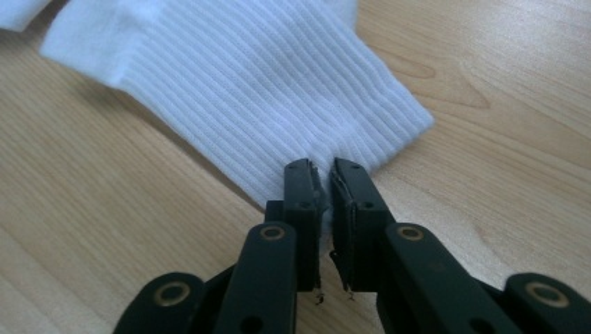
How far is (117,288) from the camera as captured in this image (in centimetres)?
11.0

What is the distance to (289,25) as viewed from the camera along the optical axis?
0.350 feet

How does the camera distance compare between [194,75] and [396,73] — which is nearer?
[194,75]

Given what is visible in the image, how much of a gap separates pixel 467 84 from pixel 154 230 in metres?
0.142

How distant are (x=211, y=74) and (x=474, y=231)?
111mm

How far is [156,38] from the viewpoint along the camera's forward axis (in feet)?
0.369

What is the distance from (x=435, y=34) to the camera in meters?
0.139

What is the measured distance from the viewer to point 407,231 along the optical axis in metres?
0.071

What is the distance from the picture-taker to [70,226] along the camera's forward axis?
4.66 inches

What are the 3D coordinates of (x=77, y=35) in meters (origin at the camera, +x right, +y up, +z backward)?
(-0.083, 0.050, -0.115)

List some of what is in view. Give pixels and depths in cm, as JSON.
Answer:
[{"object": "white sock", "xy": [266, 91], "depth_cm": 10.7}]

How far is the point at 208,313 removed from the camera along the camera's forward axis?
0.057m

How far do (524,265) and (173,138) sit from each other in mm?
140

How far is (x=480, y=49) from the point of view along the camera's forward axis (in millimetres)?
135

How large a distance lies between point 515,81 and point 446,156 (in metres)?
0.048

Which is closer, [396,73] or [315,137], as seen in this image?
[315,137]

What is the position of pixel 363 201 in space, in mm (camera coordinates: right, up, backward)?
(17, -9, -77)
